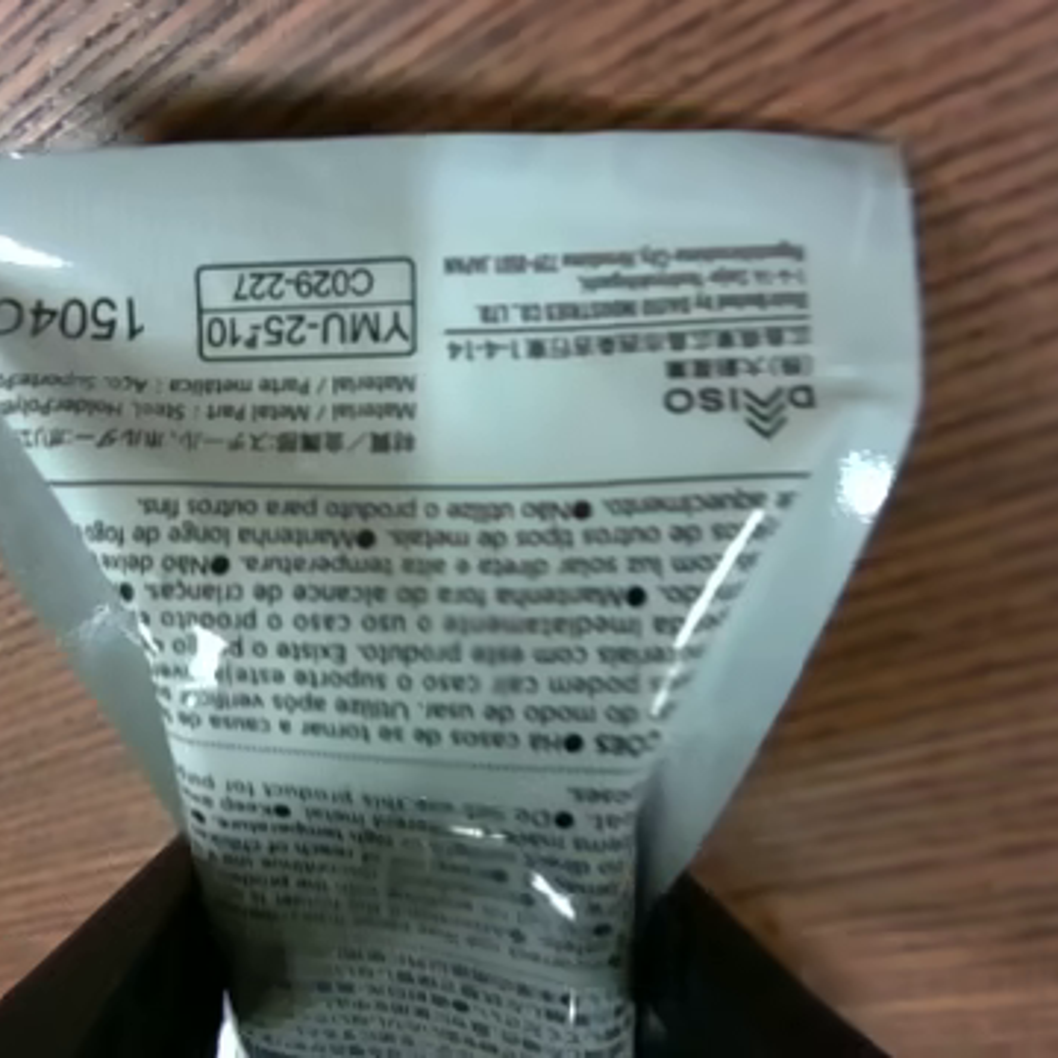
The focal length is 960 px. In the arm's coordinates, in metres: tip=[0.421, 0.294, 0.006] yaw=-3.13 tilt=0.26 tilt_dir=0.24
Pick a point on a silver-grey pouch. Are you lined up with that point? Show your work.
Silver-grey pouch: at (401, 504)
Where the gripper would land: (415, 876)
Offset right in the picture ≈ 0.002 m
Offset up in the picture ≈ 0.046 m
Picture right, in the arm's axes = (cos(yaw), sin(yaw)) = (cos(-3.13), sin(-3.13)) = (-1.000, -0.012)
Picture up, in the arm's axes = (-sin(yaw), cos(yaw)) = (0.012, -1.000)
Move = offset right · picture right + offset up · picture up = 0.002 · (-1.000, -0.012) + 0.046 · (0.012, -1.000) = (-0.001, -0.046) m
New position = tip + move = (0.421, 0.294) + (-0.001, -0.046) = (0.420, 0.248) m
Length of the move = √((-0.001)² + (-0.046)²) = 0.046 m
Lined up (within 0.02 m)? 0.046 ≥ 0.02, so no
